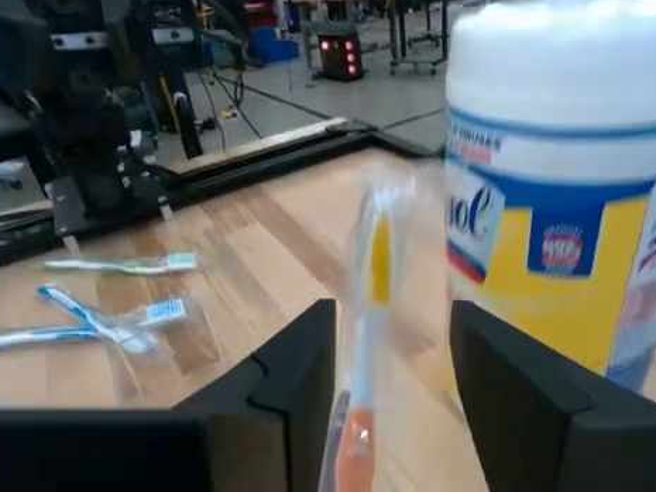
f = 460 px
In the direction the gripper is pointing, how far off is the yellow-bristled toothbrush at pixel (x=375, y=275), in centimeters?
1.4 cm
